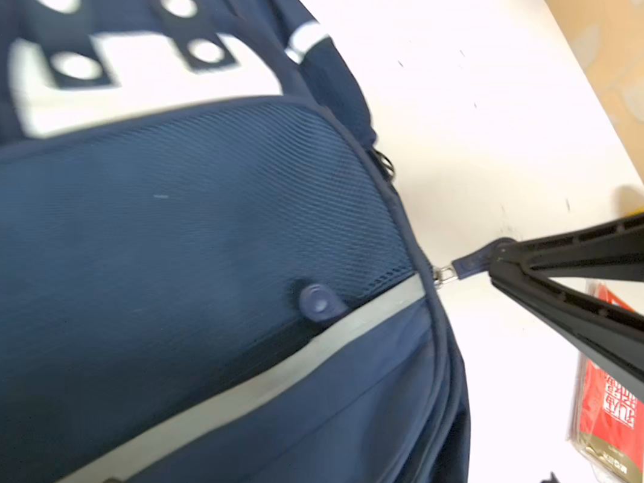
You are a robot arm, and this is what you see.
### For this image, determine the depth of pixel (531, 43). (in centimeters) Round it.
around 53 centimeters

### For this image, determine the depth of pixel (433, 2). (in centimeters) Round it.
around 48 centimeters

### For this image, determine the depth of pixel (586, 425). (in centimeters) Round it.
around 32 centimeters

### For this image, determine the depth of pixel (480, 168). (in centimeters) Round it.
around 40 centimeters

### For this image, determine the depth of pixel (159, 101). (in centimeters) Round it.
around 17 centimeters

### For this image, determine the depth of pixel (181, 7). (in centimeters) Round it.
around 22 centimeters

